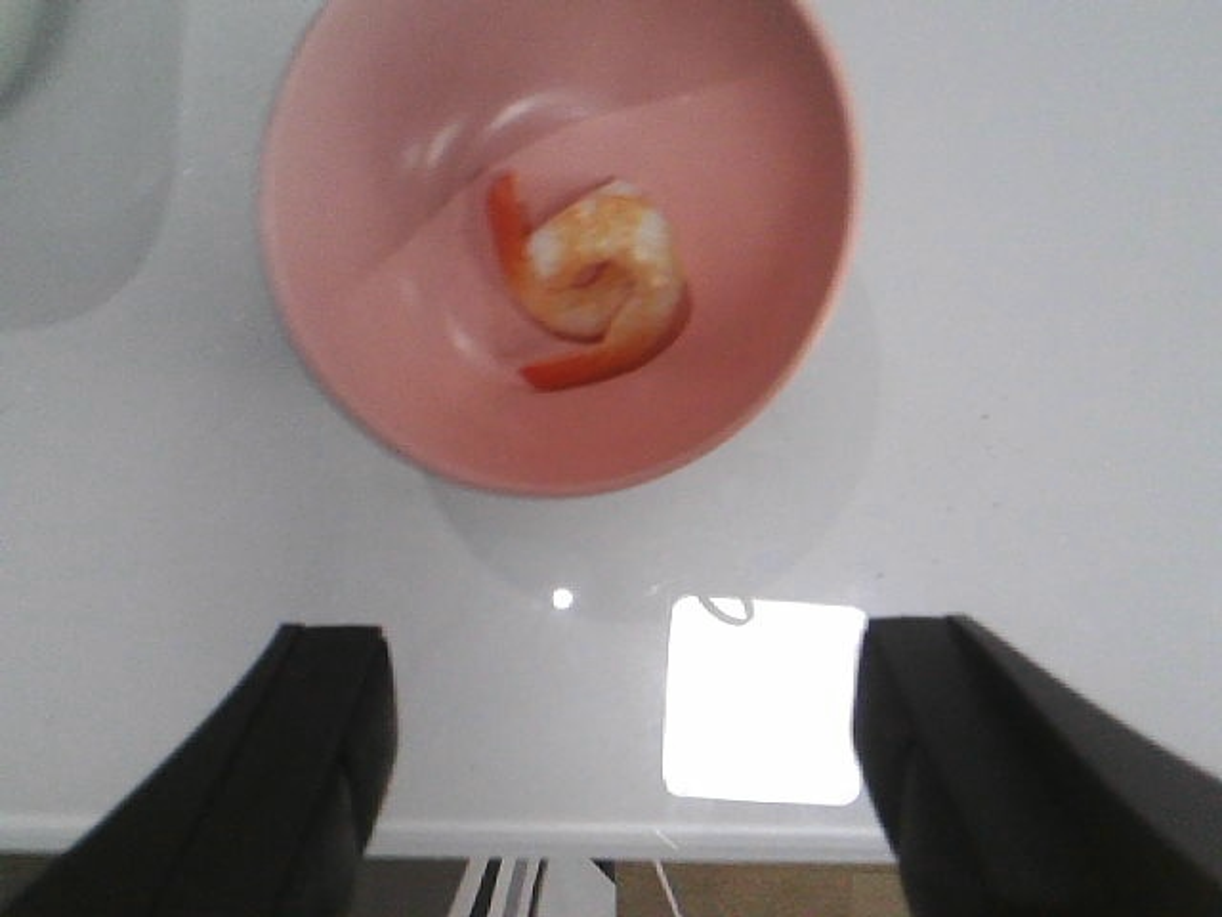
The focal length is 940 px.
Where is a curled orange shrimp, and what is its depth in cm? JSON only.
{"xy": [596, 276], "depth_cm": 26.1}
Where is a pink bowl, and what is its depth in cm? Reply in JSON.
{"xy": [711, 104], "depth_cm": 25.1}
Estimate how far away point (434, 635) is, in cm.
27.7
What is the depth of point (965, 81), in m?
0.277
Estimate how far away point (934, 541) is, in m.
0.276
